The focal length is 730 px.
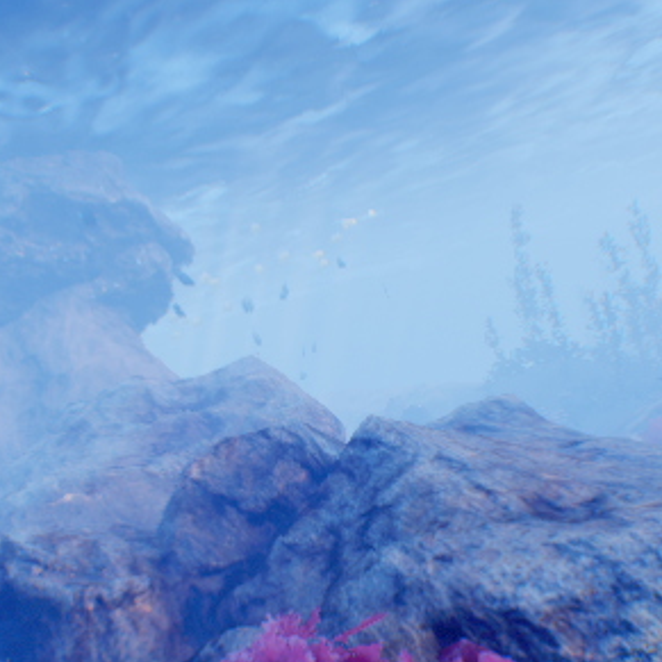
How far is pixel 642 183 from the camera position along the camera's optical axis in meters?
67.4

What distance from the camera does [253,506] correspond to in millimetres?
8475

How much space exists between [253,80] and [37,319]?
8.99m

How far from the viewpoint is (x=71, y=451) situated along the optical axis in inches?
563

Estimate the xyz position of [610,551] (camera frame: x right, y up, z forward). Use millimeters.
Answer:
(1918, -1529, 4812)

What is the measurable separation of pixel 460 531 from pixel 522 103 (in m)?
28.0

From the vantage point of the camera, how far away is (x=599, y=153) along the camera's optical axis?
154 feet

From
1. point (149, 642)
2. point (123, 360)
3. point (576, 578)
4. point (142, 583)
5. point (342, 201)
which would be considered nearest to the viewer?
point (576, 578)

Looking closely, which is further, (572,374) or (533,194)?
(533,194)

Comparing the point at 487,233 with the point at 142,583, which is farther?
the point at 487,233

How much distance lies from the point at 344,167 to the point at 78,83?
16.0m

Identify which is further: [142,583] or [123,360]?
[123,360]

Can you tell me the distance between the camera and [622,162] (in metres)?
52.8

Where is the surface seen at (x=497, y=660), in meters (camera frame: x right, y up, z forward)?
(0.97, -1.94, 4.02)

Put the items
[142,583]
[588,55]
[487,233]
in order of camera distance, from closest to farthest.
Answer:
[142,583]
[588,55]
[487,233]

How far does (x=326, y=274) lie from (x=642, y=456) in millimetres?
61503

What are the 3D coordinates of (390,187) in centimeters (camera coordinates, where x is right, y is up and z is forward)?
(312, 720, 3951)

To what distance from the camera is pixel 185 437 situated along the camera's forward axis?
47.0ft

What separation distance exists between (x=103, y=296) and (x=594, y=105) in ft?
79.8

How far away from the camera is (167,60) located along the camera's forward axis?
18.4 m

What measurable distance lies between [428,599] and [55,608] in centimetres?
389

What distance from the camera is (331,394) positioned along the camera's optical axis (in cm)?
4039

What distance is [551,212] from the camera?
231 ft
